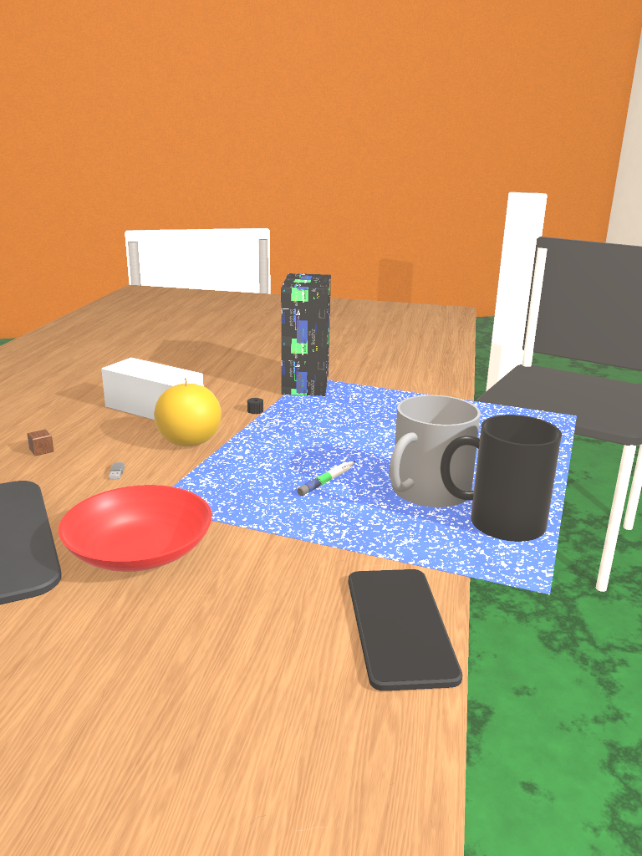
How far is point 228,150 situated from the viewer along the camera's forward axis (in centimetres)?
392.6

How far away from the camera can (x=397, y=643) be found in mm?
580

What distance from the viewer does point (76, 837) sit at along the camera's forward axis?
430 mm

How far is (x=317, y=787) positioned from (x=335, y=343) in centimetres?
97.1

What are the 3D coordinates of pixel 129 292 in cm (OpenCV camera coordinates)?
(-44.2, -31.3, 170.1)

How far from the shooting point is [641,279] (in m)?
2.04

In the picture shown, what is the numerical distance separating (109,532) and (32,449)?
0.24 meters

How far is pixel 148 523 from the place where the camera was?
2.449ft

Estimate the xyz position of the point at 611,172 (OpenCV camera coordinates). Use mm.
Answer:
(1778, -1563, 4496)

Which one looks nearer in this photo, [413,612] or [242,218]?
[413,612]

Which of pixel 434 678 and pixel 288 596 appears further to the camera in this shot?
pixel 288 596

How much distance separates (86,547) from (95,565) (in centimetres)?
5.6

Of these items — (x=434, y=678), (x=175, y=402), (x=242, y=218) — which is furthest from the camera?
(x=242, y=218)

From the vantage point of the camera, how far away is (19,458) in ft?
2.92

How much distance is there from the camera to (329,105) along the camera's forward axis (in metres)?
3.96

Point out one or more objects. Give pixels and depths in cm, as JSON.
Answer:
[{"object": "pen", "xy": [324, 478], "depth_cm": 83.7}, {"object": "block", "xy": [141, 384], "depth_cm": 99.5}]

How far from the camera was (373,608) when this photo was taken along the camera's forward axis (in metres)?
0.62

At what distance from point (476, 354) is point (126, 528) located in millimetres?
3377
